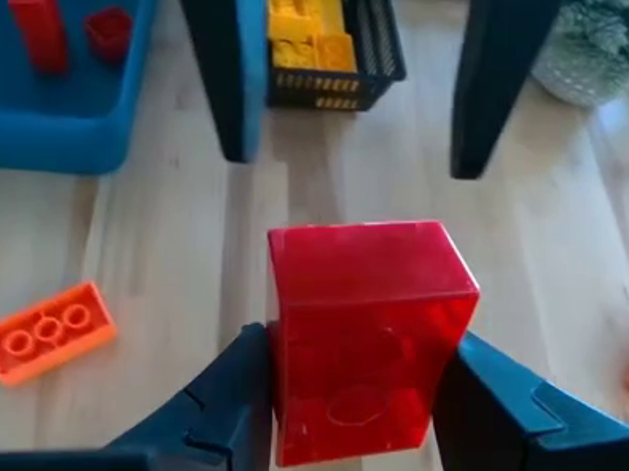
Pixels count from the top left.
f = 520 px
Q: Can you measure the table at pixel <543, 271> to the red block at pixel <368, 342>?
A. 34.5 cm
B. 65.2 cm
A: A
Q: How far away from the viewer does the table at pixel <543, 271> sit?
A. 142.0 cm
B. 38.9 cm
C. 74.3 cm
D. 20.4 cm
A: B
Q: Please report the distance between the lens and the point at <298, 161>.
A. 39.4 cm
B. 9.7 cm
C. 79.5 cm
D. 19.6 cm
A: A
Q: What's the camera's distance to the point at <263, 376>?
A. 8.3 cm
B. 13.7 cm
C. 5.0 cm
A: A
